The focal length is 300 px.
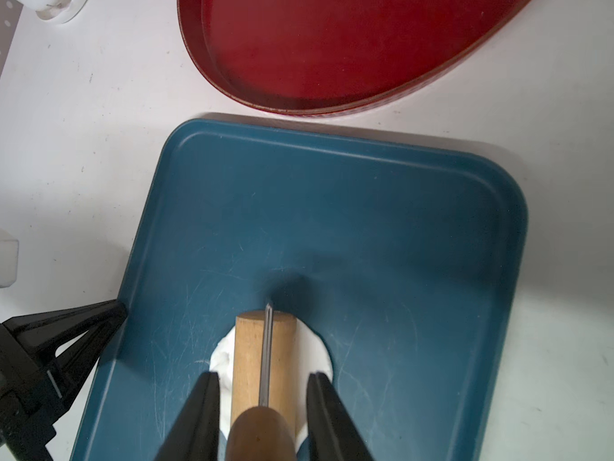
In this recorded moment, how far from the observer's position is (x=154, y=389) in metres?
0.238

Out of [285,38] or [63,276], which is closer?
[285,38]

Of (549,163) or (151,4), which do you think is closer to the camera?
(549,163)

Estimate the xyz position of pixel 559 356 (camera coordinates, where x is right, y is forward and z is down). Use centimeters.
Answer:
(12.4, 17.4, 5.8)

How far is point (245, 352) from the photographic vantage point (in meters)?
0.180

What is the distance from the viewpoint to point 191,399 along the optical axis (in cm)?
7.7

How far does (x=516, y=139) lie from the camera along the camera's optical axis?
190 millimetres

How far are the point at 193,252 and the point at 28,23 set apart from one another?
469mm

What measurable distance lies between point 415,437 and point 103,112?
0.389m

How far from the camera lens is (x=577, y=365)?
17.2 centimetres

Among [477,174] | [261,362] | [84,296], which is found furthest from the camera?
[84,296]

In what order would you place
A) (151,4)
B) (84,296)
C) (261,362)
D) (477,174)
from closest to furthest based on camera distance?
(261,362)
(477,174)
(84,296)
(151,4)

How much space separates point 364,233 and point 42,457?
0.812 ft

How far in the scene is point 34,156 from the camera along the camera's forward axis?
0.338 m

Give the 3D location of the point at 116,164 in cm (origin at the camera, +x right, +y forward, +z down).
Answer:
(-20.1, 28.9, -6.4)

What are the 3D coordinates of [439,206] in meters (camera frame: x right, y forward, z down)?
(0.077, 0.194, -0.014)

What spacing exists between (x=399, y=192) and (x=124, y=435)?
0.283m

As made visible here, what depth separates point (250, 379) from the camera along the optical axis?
0.178 metres

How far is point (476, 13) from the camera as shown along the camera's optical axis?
0.199 m

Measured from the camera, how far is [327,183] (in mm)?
215

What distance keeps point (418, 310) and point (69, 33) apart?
0.498m

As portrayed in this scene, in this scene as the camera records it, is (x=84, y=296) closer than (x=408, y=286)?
No
